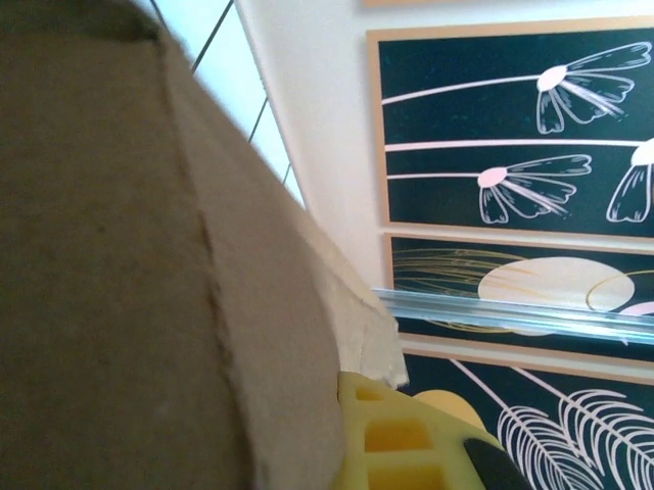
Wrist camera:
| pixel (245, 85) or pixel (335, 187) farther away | pixel (335, 187) |
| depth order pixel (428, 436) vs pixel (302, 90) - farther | pixel (302, 90) |
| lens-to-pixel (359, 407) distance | 75 mm |
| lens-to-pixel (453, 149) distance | 488 mm |
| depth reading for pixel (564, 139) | 443 mm |
